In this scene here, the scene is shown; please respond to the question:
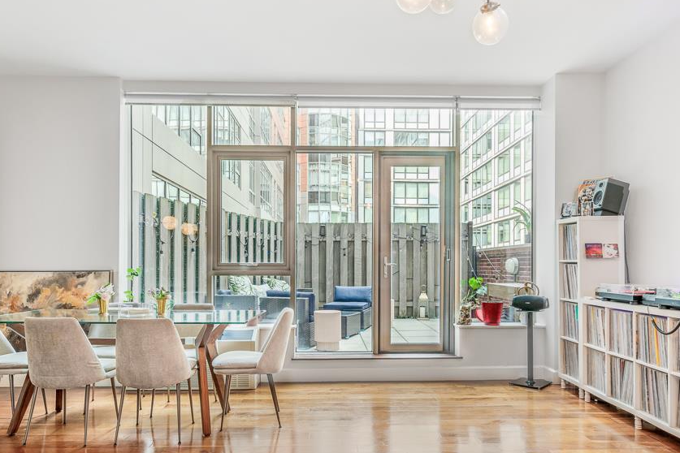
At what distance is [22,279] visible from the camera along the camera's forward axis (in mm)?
5364

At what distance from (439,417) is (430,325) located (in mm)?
1709

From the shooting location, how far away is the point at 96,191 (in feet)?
18.0

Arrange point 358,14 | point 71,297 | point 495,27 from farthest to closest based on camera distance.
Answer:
point 71,297, point 358,14, point 495,27

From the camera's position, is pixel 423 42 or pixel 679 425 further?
pixel 423 42

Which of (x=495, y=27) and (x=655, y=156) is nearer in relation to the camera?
(x=495, y=27)

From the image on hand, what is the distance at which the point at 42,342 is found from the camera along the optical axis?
3.58m

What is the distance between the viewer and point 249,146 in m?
5.84

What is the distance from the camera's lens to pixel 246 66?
210 inches

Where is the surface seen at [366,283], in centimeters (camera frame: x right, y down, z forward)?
(28, 60, 588)

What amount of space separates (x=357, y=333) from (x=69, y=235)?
295cm

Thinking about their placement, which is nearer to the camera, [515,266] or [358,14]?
[358,14]

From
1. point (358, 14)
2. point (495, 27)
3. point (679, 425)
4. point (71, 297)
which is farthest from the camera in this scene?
point (71, 297)

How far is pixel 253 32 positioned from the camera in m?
4.59

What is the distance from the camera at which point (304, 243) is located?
5.85 metres

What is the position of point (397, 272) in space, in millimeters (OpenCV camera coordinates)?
(597, 486, 5891)

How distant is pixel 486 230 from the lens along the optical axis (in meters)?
5.89

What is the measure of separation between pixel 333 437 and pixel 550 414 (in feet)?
5.78

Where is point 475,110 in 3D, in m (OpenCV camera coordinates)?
(1.38, -1.17, 5.90)

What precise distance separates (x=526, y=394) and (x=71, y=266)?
435 cm

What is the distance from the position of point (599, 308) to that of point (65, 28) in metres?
4.74

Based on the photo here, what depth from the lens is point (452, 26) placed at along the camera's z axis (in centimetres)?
440

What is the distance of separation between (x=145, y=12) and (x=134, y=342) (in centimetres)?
236
